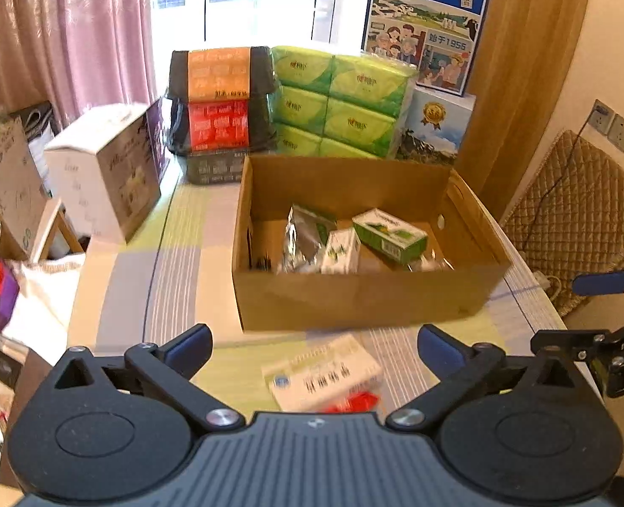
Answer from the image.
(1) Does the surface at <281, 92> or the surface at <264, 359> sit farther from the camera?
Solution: the surface at <281, 92>
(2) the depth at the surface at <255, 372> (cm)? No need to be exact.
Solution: 36 cm
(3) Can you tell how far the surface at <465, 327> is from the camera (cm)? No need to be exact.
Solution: 42 cm
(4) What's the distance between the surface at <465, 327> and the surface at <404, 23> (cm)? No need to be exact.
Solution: 54 cm
